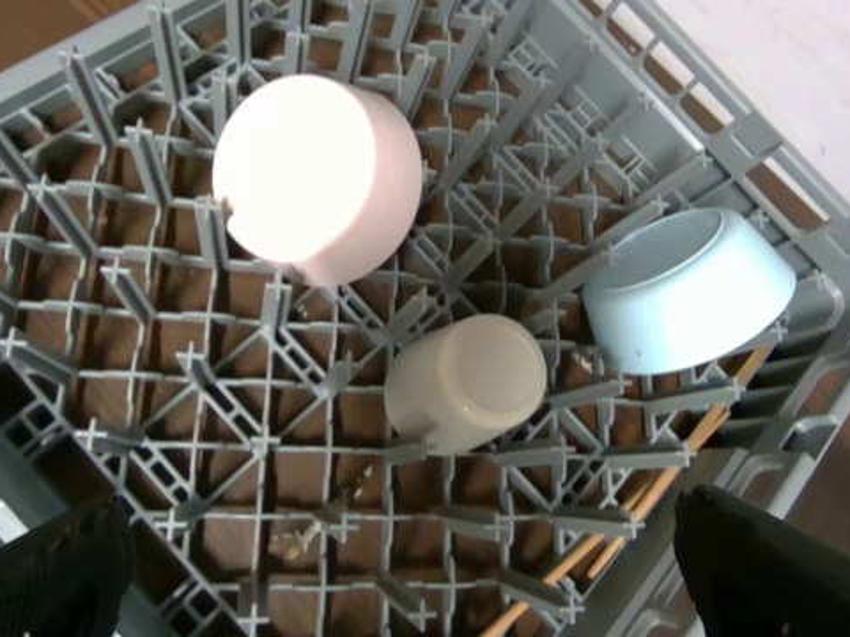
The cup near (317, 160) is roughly 111 millimetres across.
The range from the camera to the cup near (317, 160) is 289 millimetres.
